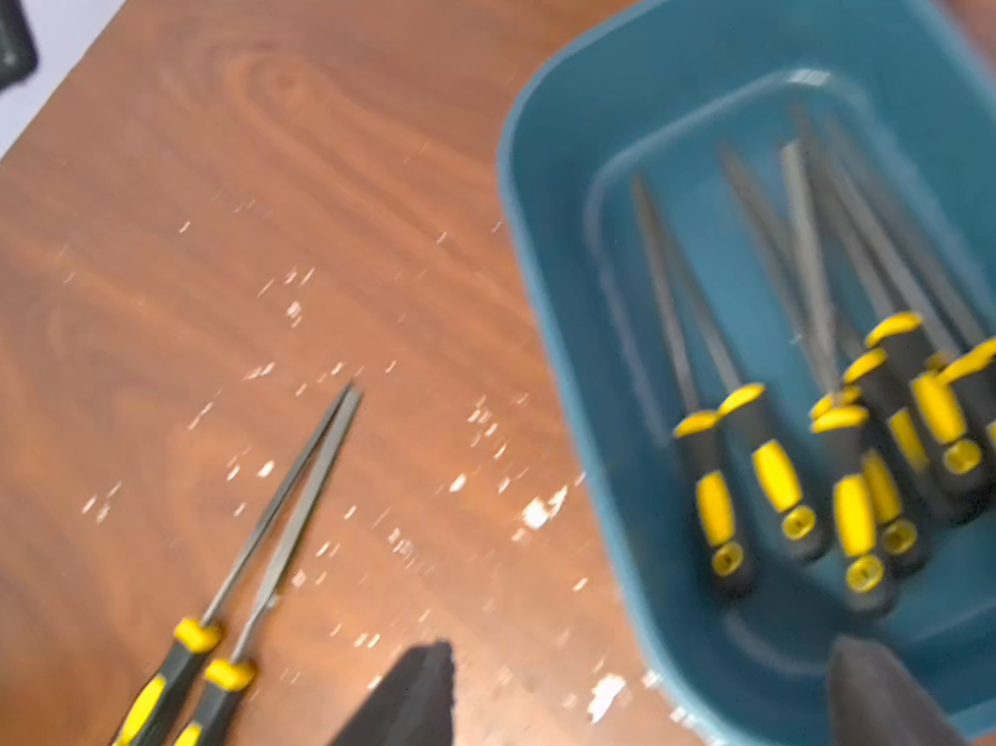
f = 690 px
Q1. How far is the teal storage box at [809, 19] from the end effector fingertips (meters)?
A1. 0.256 m

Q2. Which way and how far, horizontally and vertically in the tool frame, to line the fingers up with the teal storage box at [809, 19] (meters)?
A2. 0.079 m to the right, then 0.056 m up

